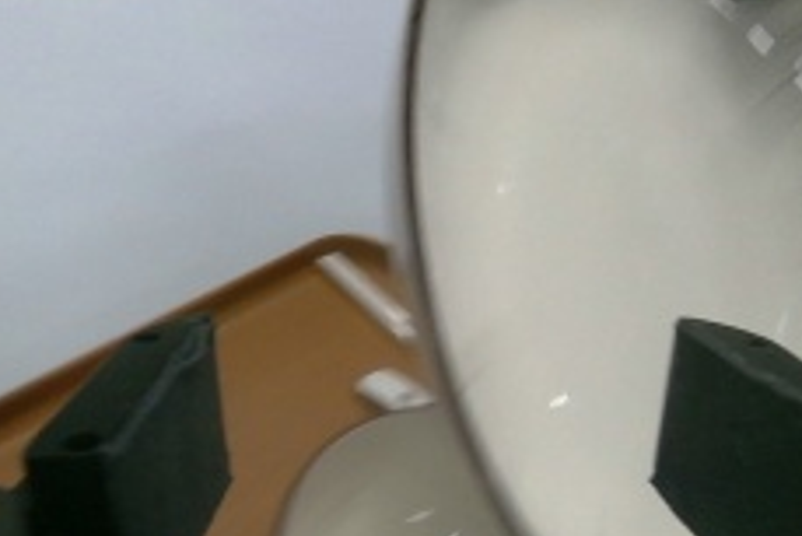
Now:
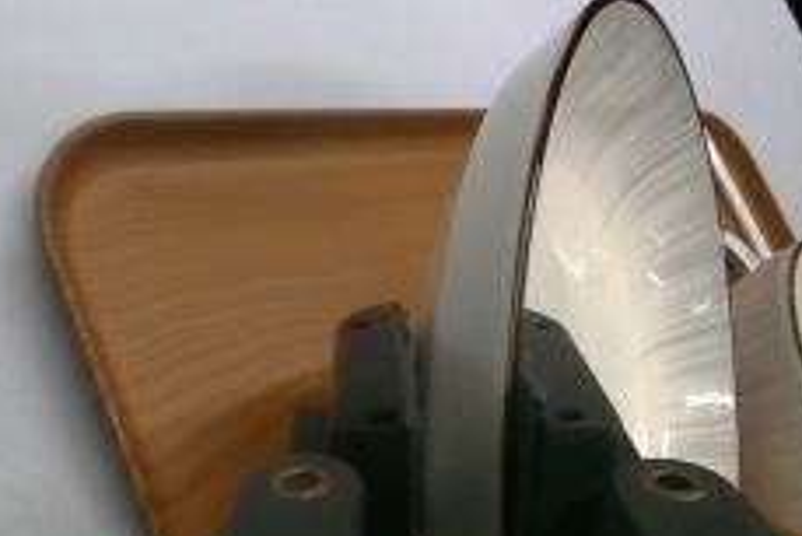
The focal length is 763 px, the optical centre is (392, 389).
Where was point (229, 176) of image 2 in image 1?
out of view
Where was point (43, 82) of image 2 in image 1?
out of view
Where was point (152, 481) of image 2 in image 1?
out of view
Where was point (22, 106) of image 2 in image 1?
out of view
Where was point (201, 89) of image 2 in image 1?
out of view
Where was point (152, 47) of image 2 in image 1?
out of view
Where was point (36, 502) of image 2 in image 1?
out of view
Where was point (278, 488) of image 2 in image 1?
on the gripper
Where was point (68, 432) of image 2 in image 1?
out of view
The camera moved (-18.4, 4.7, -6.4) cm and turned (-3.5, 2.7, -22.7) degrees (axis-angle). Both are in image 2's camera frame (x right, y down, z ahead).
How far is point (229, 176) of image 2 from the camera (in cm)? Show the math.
Match in image 1: out of view, so can't triangulate
Depth ~ 21.4 cm
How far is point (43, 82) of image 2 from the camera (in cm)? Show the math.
Match in image 1: out of view, so can't triangulate
Depth ~ 19.5 cm
